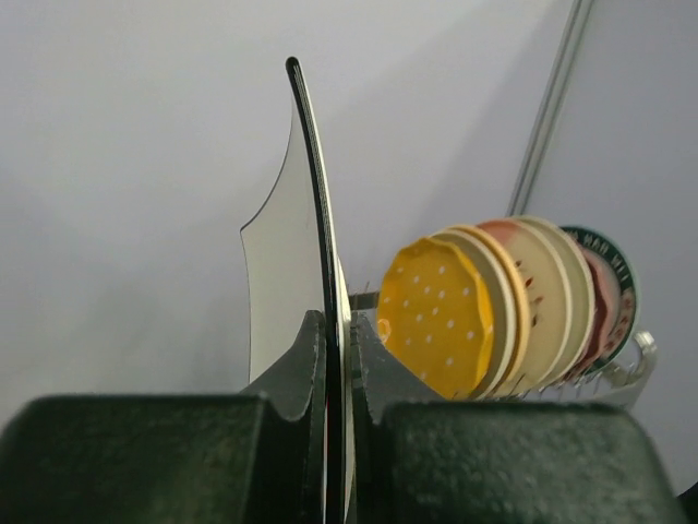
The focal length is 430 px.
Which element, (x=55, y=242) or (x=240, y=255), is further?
(x=240, y=255)

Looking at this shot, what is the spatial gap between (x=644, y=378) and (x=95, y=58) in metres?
0.760

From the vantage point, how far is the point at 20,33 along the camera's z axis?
464 mm

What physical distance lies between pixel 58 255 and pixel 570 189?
0.914 meters

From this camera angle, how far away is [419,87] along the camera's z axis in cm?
73.0

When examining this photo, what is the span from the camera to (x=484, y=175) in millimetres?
899

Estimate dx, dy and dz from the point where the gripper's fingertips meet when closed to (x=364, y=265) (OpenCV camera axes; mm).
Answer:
(31, -20, 709)

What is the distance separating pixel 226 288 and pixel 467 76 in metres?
0.573

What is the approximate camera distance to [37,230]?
55.7 cm

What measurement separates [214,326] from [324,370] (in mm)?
709

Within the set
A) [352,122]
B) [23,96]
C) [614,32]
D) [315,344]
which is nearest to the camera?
[315,344]

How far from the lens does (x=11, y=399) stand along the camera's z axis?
0.651 meters

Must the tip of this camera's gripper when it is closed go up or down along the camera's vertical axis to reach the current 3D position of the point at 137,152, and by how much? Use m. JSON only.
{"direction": "up", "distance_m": 0.173}

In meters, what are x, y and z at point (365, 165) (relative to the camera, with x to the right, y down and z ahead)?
(0.027, -0.178, 0.752)

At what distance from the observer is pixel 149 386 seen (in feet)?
2.490

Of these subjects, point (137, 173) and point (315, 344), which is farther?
point (137, 173)

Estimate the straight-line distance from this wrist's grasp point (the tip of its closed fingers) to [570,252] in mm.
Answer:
392

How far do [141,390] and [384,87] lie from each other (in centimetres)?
67.3

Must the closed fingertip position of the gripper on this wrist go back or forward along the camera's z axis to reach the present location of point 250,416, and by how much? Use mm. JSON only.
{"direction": "back", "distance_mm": 112}

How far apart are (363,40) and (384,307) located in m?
0.412

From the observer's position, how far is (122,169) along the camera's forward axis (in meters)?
0.572

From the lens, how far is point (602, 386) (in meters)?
0.519

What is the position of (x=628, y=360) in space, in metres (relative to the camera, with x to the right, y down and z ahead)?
(0.349, 0.119, 0.528)

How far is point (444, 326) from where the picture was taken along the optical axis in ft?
1.515

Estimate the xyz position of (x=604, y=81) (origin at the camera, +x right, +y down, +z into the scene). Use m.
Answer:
(0.477, -0.347, 0.789)

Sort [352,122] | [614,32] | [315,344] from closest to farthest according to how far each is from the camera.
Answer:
1. [315,344]
2. [352,122]
3. [614,32]

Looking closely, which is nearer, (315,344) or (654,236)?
(315,344)
